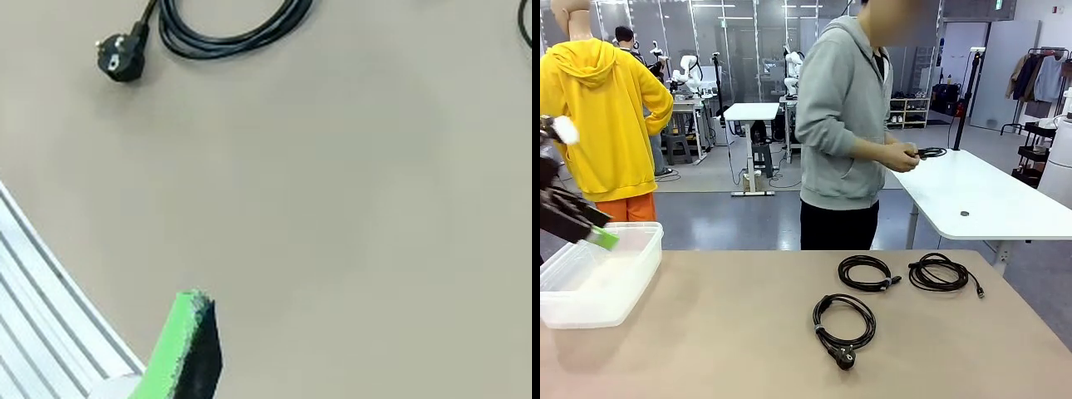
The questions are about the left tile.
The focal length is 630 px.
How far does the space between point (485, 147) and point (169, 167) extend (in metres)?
0.248

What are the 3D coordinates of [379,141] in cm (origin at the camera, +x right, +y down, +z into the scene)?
(8.5, -4.3, 46.9)

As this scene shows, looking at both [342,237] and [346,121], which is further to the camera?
[346,121]

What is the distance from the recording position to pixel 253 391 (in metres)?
0.433

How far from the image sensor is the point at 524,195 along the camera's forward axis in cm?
42.9

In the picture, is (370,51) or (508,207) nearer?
(508,207)

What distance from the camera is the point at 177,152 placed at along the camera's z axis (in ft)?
1.669

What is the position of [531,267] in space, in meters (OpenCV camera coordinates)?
(0.183, 0.050, 0.411)

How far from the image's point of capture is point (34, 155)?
54.5 centimetres

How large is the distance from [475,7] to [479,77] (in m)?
0.068

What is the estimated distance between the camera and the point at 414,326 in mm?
420

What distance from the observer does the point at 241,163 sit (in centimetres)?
49.1

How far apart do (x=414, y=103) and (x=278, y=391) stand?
0.238m

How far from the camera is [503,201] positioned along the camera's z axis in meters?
0.431

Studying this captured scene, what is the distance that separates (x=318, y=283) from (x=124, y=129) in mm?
213

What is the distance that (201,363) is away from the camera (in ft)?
0.451

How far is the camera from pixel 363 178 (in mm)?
464

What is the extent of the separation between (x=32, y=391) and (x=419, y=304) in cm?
44.0

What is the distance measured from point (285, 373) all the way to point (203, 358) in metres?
0.306

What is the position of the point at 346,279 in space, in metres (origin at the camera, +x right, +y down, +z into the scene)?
(0.056, 0.057, 0.442)

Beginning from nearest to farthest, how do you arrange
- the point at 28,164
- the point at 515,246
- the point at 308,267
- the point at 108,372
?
the point at 515,246, the point at 308,267, the point at 28,164, the point at 108,372

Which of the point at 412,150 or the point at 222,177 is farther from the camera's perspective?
the point at 222,177

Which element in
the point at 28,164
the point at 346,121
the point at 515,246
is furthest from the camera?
the point at 28,164
